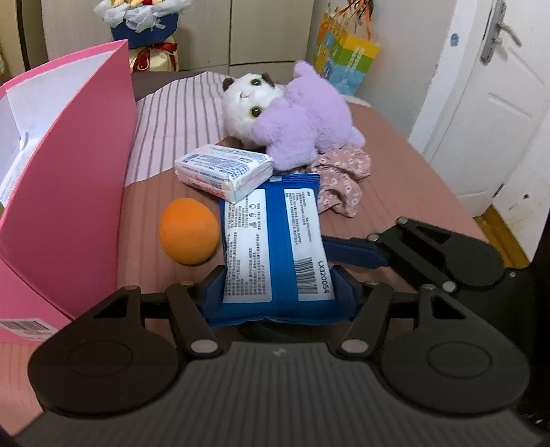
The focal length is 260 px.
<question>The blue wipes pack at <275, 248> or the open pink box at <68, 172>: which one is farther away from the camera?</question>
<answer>The blue wipes pack is the more distant one.</answer>
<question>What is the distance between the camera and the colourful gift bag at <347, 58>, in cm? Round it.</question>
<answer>The depth is 60 cm.</answer>
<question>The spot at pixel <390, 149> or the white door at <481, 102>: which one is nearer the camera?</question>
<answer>The spot at pixel <390, 149> is in front.</answer>
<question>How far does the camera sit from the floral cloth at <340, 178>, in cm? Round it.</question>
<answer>Approximately 20 cm.</answer>
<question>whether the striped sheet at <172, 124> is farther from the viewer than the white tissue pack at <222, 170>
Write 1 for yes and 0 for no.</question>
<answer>1</answer>
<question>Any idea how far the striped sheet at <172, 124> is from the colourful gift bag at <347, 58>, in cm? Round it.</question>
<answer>~56 cm</answer>
